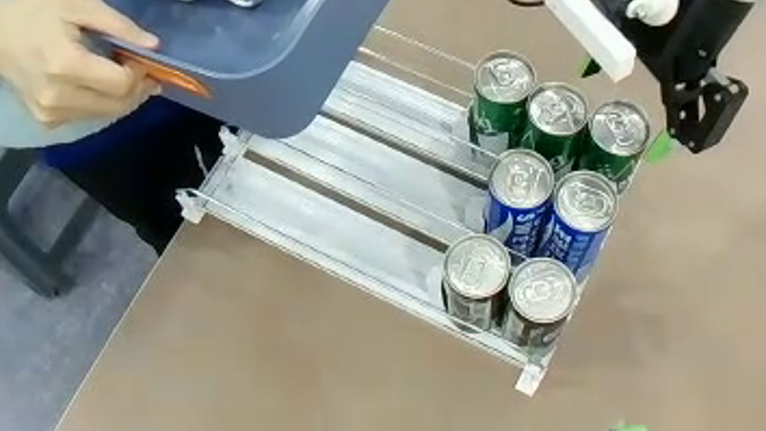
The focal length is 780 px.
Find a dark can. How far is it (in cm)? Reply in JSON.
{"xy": [557, 111], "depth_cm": 62.0}
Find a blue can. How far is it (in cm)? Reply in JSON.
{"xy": [587, 198], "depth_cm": 58.5}
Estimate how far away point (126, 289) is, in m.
1.691
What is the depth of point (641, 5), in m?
0.458
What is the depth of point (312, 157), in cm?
77.1
